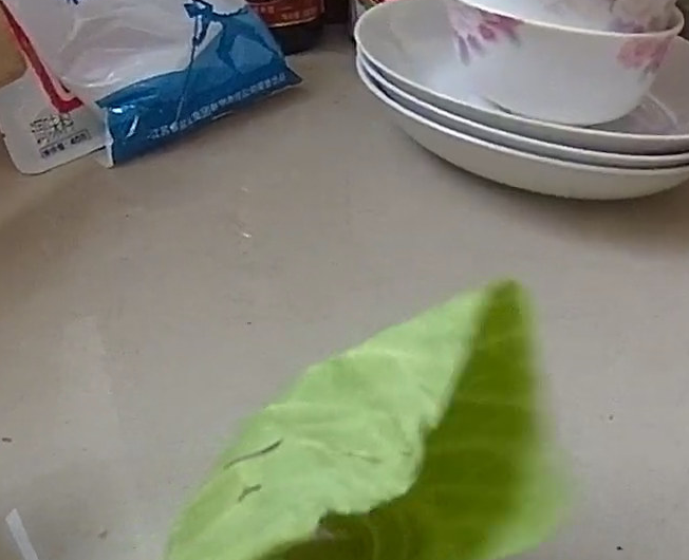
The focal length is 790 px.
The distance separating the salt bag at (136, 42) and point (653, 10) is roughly 22 centimetres.
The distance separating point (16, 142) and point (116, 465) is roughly 20 centimetres.
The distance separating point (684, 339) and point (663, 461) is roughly 6 centimetres.
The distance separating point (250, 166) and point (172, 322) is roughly 11 centimetres.
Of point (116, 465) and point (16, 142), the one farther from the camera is point (16, 142).
